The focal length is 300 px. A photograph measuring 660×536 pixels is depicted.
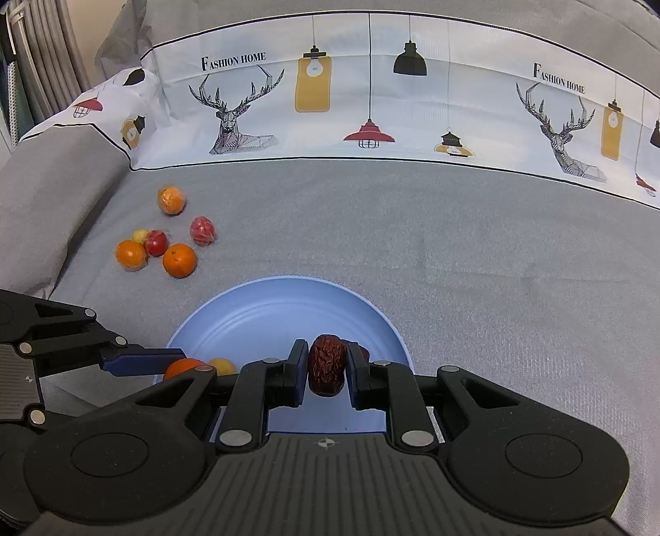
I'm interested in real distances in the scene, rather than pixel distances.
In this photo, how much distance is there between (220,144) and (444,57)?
16.61 inches

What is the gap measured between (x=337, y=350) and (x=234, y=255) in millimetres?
228

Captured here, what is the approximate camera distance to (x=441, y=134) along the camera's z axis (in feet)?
1.48

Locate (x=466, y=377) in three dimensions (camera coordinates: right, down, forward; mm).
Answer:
(42, 31, 83)

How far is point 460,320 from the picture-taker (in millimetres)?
253

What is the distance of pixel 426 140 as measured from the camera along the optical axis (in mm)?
448

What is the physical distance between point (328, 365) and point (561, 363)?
228 millimetres

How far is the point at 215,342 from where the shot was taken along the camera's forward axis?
0.25m

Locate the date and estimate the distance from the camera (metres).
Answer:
(327, 367), 0.128 metres

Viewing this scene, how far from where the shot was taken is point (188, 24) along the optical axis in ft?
1.33

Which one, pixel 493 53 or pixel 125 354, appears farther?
pixel 493 53

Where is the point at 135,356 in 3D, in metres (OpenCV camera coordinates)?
(-0.108, 0.046, 0.149)

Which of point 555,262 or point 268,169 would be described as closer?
point 555,262

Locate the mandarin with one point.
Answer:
(184, 367)

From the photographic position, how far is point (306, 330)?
0.843 feet

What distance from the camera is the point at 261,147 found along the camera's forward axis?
476mm

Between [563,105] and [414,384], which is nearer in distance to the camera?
[414,384]

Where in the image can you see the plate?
(268, 313)

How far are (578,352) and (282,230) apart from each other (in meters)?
0.34

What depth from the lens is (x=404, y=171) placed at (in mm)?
400
